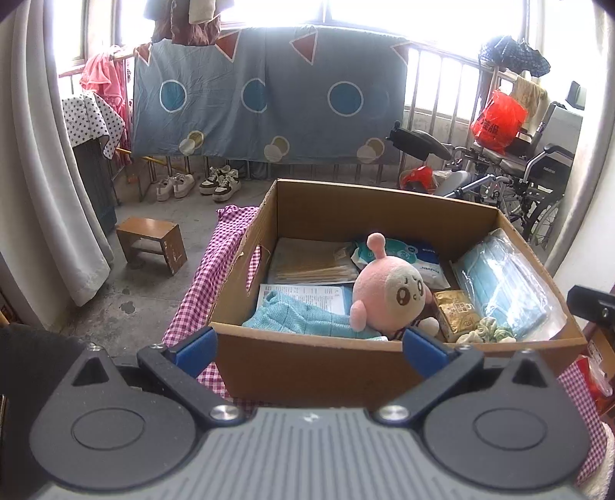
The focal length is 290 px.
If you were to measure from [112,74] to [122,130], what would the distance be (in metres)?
0.760

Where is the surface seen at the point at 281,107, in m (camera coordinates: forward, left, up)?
(1.594, 0.165, 0.954)

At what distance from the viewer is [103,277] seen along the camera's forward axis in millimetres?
985

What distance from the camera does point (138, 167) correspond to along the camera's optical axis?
1.779 m

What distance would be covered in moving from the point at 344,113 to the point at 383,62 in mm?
417

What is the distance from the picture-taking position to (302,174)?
6.330 feet

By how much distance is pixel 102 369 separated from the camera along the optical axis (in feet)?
0.214

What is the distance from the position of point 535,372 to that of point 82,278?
1.252 m

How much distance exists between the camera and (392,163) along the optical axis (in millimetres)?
1763

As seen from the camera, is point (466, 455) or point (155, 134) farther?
point (155, 134)

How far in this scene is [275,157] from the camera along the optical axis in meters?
1.799

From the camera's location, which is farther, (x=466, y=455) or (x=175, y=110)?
(x=175, y=110)

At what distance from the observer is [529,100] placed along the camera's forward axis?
128.9cm

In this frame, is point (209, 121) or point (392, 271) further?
point (209, 121)

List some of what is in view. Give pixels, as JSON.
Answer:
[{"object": "small wooden stool", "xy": [153, 244]}]

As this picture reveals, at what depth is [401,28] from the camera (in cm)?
134.0

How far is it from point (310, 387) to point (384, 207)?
0.972 feet

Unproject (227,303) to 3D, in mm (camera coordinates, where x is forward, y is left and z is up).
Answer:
(255, 75, -39)
